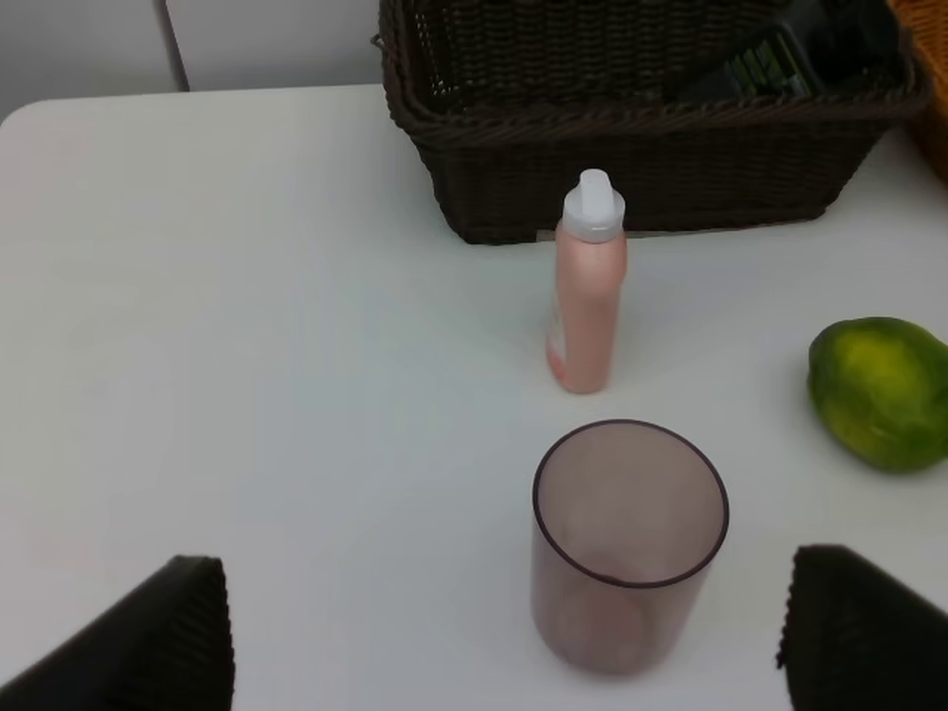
Q: To slide the pink bottle near 590,236 until it touches the fruit near 877,384, which way, left or right, must the pink bottle near 590,236 be pushed as seen in the image?
A: left B: right
A: B
Q: A mislabeled point sits on the fruit near 877,384 although it was supposed to mark the pink bottle near 590,236. Is the mistake an offset to the left or right?
A: right B: left
A: A
